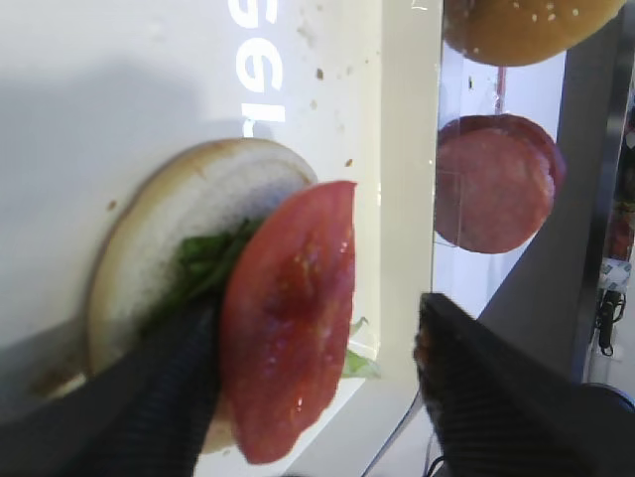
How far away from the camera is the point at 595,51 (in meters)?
1.062

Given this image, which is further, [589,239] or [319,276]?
[589,239]

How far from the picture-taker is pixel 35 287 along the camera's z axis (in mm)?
105

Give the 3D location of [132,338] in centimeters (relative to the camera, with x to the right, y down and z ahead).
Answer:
(-4.2, 2.8, 11.1)

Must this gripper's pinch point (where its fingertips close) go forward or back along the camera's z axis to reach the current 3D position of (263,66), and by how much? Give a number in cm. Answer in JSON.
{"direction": "forward", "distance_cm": 3.0}

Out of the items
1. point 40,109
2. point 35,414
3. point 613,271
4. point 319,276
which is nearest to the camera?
point 35,414

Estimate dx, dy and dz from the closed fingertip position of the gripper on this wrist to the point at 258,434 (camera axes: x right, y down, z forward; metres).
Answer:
(-0.016, 0.027, 0.003)

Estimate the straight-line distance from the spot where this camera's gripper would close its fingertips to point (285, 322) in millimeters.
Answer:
10

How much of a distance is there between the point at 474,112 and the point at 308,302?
9.92 inches

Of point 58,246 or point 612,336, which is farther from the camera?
point 612,336

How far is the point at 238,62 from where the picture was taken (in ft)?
0.466

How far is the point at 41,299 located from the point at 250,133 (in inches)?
2.89

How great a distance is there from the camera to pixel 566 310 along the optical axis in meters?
1.337

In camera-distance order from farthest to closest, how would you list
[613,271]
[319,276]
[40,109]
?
[613,271] > [319,276] > [40,109]

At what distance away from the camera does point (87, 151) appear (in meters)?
0.109

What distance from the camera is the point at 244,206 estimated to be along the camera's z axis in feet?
0.432

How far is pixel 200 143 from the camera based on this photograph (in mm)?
134

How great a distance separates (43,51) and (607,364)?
1.817m

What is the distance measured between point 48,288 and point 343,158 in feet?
0.399

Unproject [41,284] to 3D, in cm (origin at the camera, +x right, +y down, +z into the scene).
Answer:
(-6.0, 1.5, 10.6)

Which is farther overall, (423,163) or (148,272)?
(423,163)

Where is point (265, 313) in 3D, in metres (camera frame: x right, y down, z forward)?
(-0.013, 0.023, 0.116)

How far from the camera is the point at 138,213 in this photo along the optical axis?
114mm

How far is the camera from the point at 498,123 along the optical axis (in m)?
0.233

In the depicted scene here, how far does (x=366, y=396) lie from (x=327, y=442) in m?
0.035

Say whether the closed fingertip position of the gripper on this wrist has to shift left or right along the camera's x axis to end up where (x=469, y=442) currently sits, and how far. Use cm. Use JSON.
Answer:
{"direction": "right", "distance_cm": 2.5}

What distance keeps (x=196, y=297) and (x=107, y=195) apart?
0.105ft
